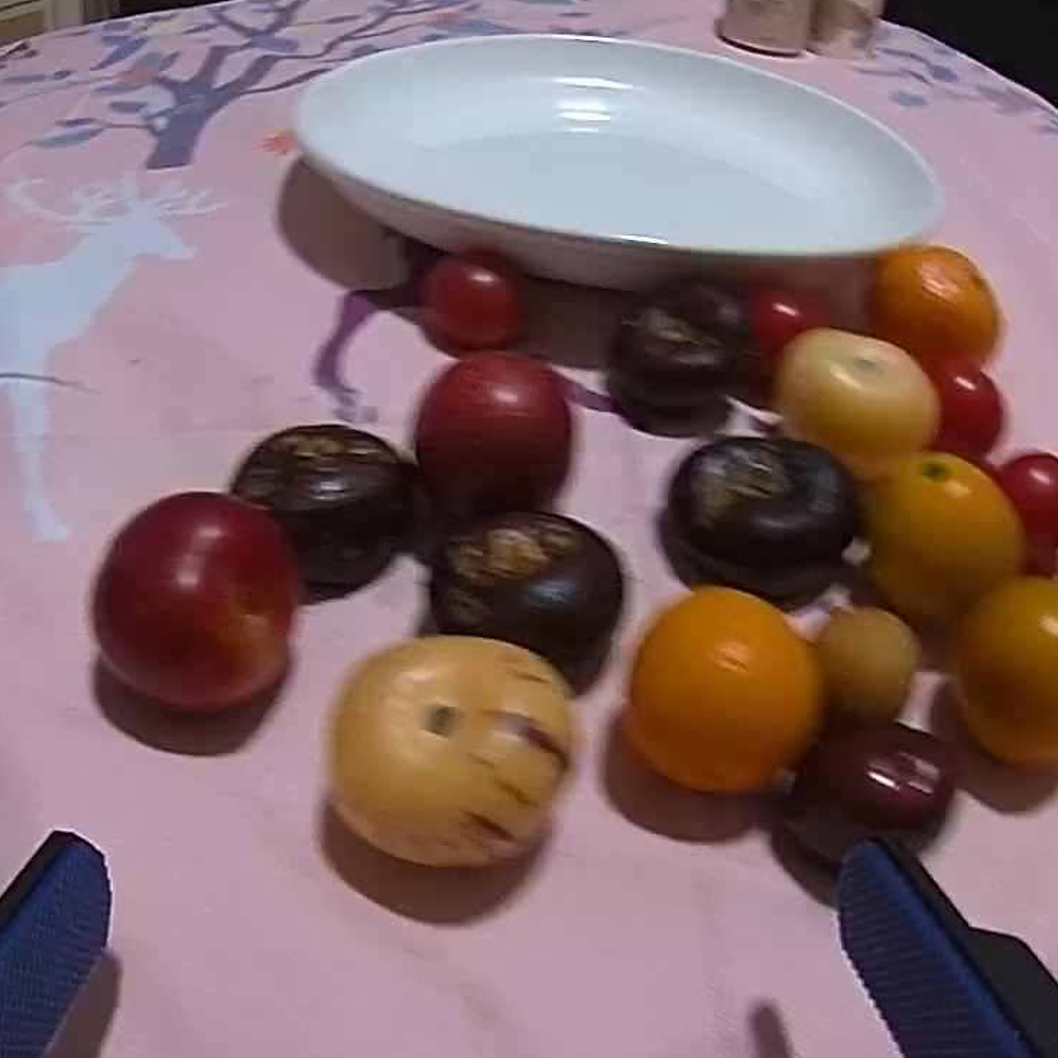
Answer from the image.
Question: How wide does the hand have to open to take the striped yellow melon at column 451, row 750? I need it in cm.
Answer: About 3.9cm.

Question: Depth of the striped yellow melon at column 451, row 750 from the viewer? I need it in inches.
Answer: About 5.1in.

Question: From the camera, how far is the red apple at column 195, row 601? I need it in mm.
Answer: About 150mm.

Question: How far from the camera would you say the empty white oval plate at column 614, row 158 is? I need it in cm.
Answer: About 34.4cm.

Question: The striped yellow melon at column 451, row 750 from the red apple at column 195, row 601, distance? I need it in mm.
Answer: About 53mm.

